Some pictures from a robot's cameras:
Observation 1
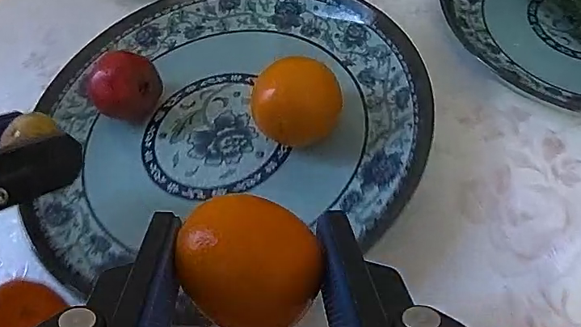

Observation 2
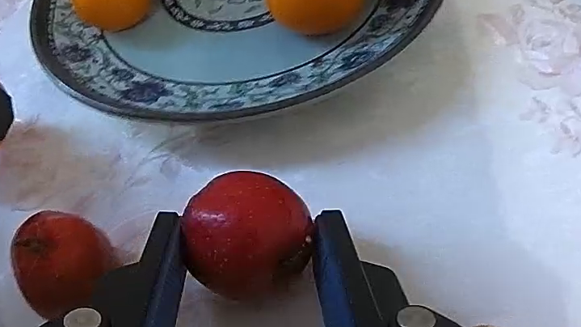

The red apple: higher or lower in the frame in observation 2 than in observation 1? lower
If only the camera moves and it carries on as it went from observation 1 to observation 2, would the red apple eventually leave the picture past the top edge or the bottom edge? the bottom edge
